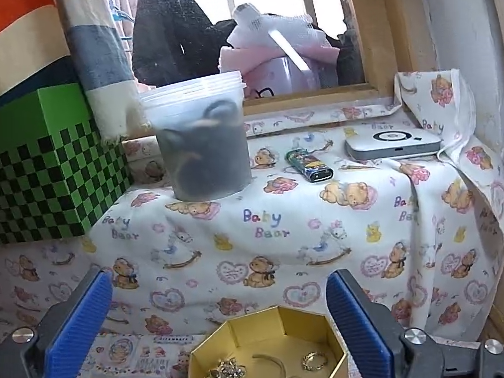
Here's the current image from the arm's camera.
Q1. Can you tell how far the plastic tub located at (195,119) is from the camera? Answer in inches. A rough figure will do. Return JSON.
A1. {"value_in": 10}

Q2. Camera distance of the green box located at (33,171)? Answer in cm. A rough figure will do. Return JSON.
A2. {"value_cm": 23}

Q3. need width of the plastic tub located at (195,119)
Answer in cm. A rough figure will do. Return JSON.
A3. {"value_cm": 8}

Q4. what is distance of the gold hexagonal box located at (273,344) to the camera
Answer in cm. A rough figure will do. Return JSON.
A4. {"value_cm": 26}

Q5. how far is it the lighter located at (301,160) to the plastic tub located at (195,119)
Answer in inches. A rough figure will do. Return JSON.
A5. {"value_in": 4}

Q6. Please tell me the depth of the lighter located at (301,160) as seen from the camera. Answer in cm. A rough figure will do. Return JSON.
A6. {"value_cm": 29}

